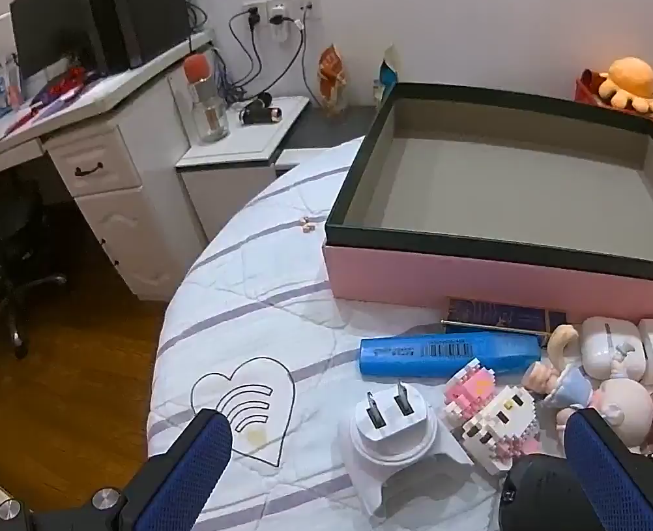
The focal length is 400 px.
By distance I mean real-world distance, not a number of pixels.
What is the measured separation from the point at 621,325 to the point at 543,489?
0.393 feet

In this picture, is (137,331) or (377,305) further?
(137,331)

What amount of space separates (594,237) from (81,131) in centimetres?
105.9

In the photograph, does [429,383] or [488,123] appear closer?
[429,383]

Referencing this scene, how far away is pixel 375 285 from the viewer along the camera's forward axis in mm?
246

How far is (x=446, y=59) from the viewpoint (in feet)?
3.44

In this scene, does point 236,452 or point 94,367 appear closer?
point 236,452

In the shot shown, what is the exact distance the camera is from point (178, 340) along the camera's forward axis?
10.26 inches

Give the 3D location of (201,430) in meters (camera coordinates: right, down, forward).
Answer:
(-0.035, 0.042, 0.097)

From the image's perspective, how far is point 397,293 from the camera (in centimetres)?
24.6

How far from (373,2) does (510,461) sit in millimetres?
1189

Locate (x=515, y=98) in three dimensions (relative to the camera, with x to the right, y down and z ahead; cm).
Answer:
(18.1, -17.1, 34.5)

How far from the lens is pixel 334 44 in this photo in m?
1.10

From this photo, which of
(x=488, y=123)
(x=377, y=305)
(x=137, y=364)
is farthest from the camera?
(x=137, y=364)

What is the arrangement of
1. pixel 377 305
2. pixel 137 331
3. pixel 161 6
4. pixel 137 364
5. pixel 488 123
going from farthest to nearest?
pixel 137 331 → pixel 137 364 → pixel 161 6 → pixel 488 123 → pixel 377 305

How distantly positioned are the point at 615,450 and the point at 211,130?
3.874 feet

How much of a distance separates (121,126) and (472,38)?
3.180 ft

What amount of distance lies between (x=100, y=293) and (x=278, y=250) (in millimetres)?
1414

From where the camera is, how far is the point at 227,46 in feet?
3.81

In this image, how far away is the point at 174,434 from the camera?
21.2 centimetres

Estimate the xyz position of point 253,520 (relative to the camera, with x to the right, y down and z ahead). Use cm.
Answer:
(-4.2, 12.5, 17.1)

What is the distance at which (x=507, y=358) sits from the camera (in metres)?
0.20

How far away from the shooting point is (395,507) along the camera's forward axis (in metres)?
0.17
